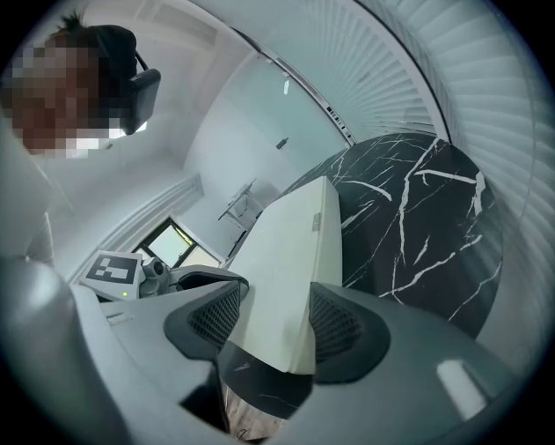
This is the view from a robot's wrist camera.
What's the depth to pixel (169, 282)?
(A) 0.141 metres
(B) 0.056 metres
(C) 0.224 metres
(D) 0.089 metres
A
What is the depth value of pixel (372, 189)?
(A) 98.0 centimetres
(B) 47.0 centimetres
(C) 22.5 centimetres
C
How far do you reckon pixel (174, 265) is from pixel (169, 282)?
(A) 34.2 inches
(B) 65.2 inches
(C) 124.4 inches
C
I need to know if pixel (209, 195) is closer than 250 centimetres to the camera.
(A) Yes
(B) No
B
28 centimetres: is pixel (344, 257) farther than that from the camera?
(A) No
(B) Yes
A
